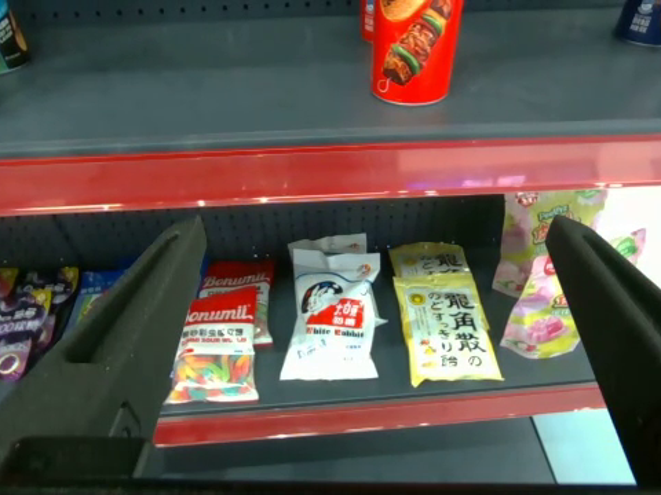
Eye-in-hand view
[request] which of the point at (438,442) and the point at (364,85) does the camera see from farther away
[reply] the point at (438,442)
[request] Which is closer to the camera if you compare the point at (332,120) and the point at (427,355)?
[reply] the point at (332,120)
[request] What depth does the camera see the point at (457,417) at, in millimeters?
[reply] roughly 697 mm
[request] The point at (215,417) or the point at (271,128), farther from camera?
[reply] the point at (215,417)
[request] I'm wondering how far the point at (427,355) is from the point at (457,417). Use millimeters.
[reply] roughly 113 mm
